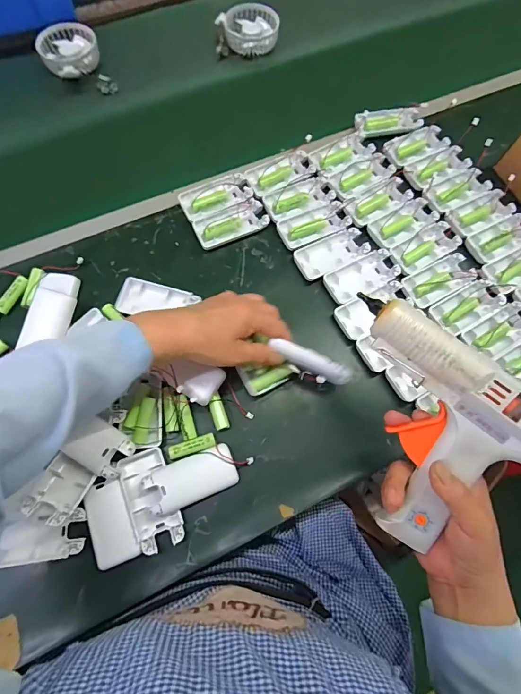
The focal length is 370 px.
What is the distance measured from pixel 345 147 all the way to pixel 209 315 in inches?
13.90

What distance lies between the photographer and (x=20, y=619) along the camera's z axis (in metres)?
0.343

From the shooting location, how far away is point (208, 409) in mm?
409

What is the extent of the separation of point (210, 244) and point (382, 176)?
0.862ft

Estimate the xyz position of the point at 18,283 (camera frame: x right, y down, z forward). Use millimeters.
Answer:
(-288, -76, 440)

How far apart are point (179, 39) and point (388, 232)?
0.489 meters

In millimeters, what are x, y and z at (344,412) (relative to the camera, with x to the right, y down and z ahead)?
(98, 76, 428)

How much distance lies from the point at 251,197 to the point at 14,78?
433 mm

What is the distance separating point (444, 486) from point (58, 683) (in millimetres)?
285

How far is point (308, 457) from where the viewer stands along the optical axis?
1.334ft

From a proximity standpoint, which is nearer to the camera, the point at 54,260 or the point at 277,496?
the point at 277,496

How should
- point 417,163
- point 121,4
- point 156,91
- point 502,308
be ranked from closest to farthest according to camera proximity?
1. point 502,308
2. point 417,163
3. point 156,91
4. point 121,4

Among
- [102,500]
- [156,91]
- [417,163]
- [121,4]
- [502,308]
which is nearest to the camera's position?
[102,500]

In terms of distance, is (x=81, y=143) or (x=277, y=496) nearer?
(x=277, y=496)

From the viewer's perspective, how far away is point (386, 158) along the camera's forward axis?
1.724ft

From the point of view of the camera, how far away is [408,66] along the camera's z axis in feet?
2.110

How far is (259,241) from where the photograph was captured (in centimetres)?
48.7

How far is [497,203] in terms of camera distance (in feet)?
1.655

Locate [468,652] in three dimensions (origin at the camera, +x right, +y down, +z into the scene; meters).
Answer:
(0.166, 0.244, 0.295)

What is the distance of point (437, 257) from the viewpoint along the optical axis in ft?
1.568

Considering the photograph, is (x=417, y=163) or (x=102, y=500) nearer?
(x=102, y=500)

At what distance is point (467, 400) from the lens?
29.4cm

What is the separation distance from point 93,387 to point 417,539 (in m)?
0.298
